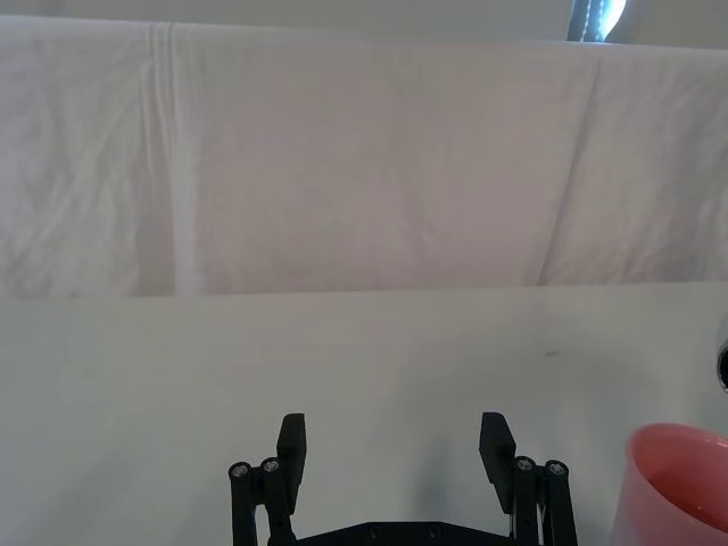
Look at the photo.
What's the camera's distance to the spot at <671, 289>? 61.9 centimetres
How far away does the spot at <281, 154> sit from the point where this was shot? 53.8 centimetres
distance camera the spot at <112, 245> 56.5 centimetres
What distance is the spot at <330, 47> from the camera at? 48.8 centimetres
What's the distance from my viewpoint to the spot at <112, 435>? 34.9 centimetres
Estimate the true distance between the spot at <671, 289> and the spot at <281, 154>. 55.4 centimetres
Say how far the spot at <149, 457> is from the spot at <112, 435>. 4.4 centimetres
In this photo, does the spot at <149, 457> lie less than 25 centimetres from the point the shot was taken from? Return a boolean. False
